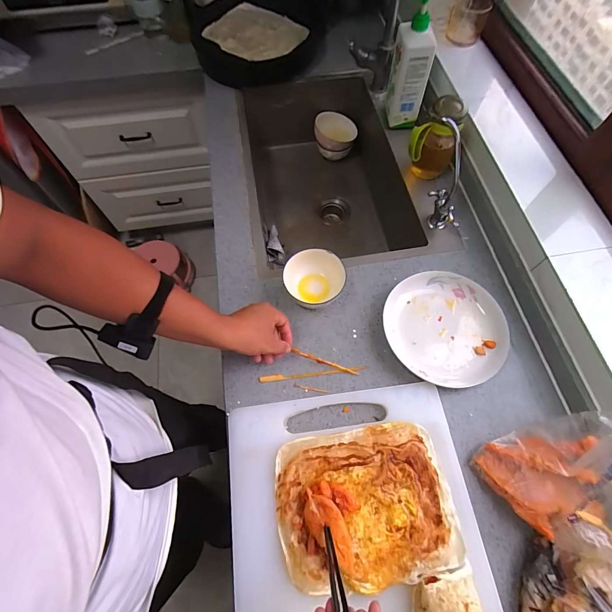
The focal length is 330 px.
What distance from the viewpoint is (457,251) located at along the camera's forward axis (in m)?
0.700

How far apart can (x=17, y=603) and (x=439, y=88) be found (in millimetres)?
1017

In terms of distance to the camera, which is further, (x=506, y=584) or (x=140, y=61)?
(x=140, y=61)

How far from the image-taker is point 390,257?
27.63 inches

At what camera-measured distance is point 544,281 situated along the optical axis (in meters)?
0.594

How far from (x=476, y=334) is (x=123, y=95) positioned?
1209mm

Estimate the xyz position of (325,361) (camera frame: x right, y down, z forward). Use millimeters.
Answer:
(35, 99, 599)

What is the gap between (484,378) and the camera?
56.6cm

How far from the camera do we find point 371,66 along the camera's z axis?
2.826 feet

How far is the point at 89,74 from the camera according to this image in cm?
108.2

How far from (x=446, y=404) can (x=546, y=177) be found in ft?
1.837

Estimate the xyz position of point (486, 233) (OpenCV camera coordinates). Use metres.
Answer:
(0.380, -0.152, 0.702)

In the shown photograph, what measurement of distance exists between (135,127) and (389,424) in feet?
4.043

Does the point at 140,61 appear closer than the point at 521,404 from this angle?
No

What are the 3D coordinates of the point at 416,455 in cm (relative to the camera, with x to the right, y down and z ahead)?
(17.1, 23.2, 51.7)

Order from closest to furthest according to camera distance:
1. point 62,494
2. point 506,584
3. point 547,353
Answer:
1. point 62,494
2. point 506,584
3. point 547,353

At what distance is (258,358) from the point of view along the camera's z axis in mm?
576

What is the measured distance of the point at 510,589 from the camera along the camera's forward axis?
0.466 m

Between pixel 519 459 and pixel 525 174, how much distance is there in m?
0.615

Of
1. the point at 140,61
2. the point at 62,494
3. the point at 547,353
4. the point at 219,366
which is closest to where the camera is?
the point at 62,494

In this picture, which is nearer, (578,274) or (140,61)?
(578,274)

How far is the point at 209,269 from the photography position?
1669 mm

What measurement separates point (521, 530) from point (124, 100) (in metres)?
1.433
